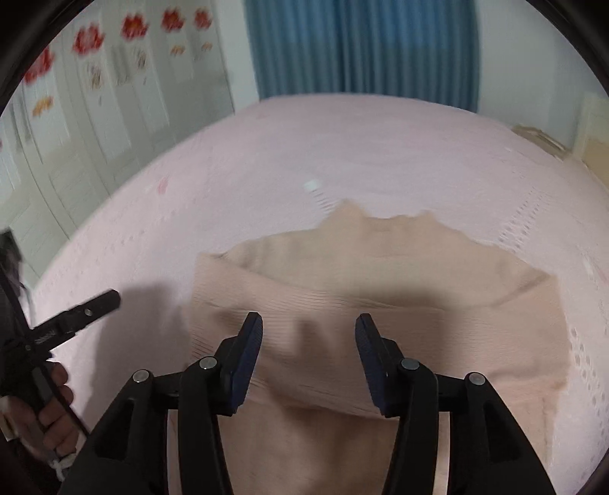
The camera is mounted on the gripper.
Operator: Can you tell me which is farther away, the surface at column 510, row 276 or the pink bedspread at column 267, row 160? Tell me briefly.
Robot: The pink bedspread at column 267, row 160 is further.
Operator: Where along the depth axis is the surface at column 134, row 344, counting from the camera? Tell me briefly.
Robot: About 196mm from the camera.
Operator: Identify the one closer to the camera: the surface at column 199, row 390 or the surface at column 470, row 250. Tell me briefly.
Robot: Looks like the surface at column 199, row 390.
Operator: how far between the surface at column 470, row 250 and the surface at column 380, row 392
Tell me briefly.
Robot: Approximately 228mm.
